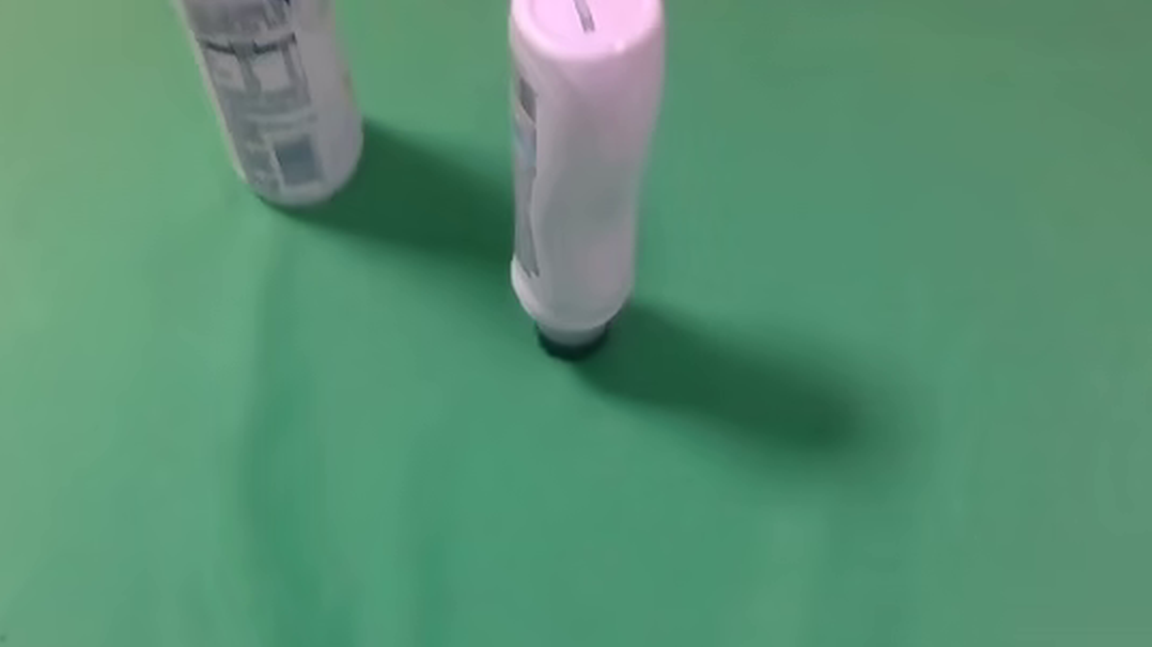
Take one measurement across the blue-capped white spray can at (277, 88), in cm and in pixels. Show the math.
Physical size ≈ 4.6 cm
Opposite edges: (213, 103), (349, 73)
Size in the image = √((349 − 213)² + (103 − 73)²) = 139 px
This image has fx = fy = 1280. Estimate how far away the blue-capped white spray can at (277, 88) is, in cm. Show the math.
Distance from the camera = focal length × physical size / size in the image = 1280 × 4.6 / 139 = 42.4 cm
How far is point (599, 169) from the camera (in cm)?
32.8
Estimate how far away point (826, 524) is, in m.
0.41
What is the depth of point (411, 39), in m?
0.50
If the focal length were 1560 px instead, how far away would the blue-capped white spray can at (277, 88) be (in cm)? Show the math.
Distance from the camera = focal length × physical size / size in the image = 1560 × 4.6 / 139 = 51.6 cm
